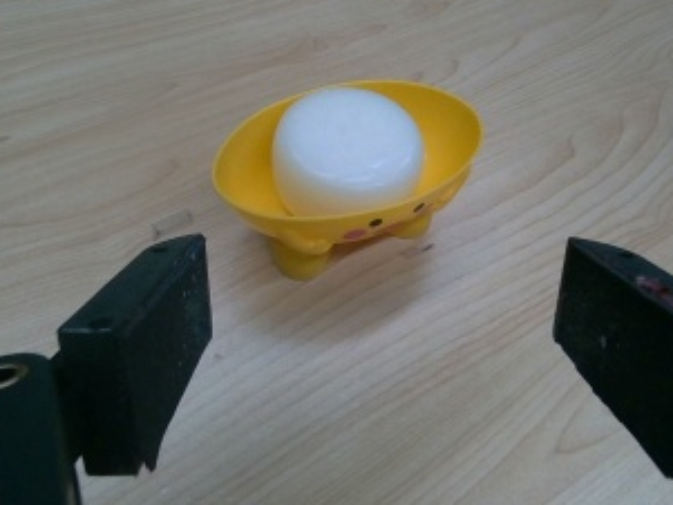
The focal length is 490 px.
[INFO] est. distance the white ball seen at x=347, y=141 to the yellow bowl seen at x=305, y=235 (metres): 0.042
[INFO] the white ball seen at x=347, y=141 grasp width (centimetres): 6.1
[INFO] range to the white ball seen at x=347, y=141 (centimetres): 19.6
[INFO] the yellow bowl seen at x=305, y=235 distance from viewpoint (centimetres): 19.7
